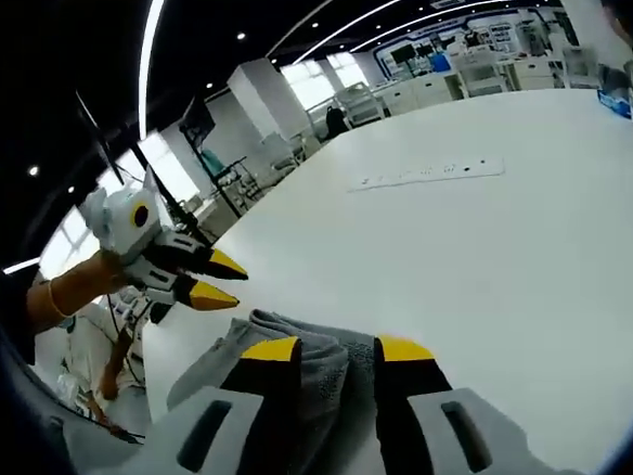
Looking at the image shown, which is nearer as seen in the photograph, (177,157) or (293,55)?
(177,157)

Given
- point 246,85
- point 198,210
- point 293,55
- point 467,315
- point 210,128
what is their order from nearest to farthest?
1. point 467,315
2. point 210,128
3. point 198,210
4. point 246,85
5. point 293,55

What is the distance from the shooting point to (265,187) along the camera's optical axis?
3078 mm

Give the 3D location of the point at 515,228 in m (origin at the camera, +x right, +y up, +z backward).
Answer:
(0.199, 0.009, -0.166)

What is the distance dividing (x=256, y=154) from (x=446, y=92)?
4047 millimetres

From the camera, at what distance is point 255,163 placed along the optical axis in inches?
186.40

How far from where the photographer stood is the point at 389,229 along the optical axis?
285 millimetres

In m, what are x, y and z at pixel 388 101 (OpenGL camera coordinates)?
(0.822, 1.599, -2.245)

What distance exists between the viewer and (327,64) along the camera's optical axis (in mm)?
5172

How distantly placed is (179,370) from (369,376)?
0.322 metres

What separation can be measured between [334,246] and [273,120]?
427.9cm

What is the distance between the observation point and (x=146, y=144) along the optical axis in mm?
3455

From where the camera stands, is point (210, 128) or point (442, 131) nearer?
point (442, 131)

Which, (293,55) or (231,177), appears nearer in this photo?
(231,177)

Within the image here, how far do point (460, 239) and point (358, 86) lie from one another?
9.241ft

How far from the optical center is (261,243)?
1.576ft

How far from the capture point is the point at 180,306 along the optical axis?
0.479 metres

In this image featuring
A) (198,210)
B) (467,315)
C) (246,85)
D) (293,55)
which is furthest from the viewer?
(293,55)

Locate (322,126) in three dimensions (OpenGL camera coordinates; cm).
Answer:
(6.3, 144.6, -273.7)

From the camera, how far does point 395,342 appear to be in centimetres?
9.4

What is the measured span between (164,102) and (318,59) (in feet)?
14.109

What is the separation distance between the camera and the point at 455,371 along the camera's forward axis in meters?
0.118

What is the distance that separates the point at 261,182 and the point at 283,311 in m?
3.078
